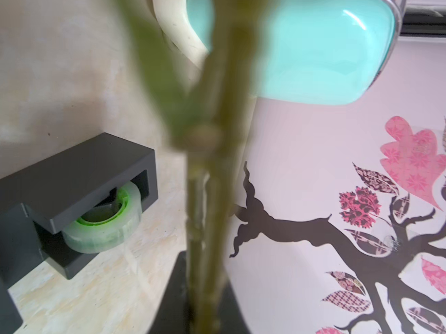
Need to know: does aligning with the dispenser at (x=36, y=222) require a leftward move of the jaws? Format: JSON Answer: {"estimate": true}
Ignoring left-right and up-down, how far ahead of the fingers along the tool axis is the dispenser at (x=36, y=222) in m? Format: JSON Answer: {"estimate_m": 0.030}
